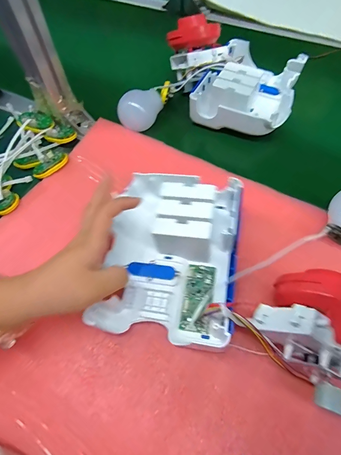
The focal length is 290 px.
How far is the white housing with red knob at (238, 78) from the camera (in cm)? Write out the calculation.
Edges: (167, 41), (294, 91)
True size ≈ 21.6 cm
Apparent size = √((294 - 167)² + (91 - 41)²) = 136 px
Distance from the camera = focal length · true size / apparent size = 290 · 21.6 / 136 = 46.1 cm
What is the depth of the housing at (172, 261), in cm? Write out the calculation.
Edges: (175, 175), (175, 345)
True size ≈ 18.0 cm
Apparent size = 345 - 175 = 170 px
Distance from the camera = focal length · true size / apparent size = 290 · 18.0 / 170 = 30.7 cm
